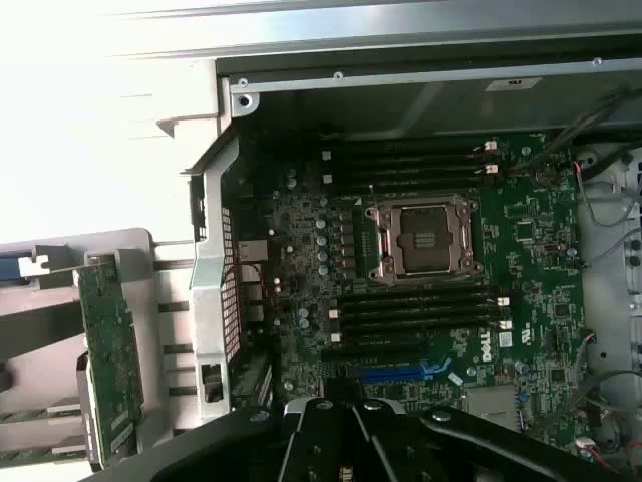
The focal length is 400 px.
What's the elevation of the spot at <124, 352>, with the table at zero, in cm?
Approx. 3.8 cm.
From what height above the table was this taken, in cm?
Approx. 36.4 cm.
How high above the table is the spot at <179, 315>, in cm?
Approx. 0.0 cm.
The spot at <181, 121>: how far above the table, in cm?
Approx. 16.0 cm.
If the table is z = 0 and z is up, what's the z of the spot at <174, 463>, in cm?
Approx. 28.5 cm.
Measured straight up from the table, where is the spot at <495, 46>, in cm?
Approx. 14.0 cm.
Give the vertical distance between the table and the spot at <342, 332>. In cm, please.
Approx. 1.6 cm.
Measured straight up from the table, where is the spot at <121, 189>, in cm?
Approx. 0.0 cm.
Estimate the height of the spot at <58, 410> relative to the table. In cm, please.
Approx. 2.5 cm.
